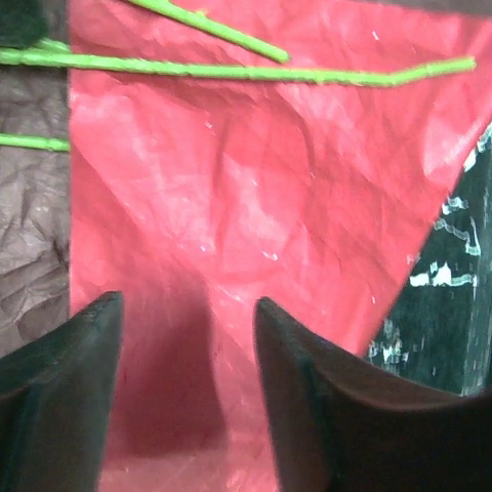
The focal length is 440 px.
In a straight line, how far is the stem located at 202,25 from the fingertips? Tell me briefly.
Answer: 0.125 m from the fingertips.
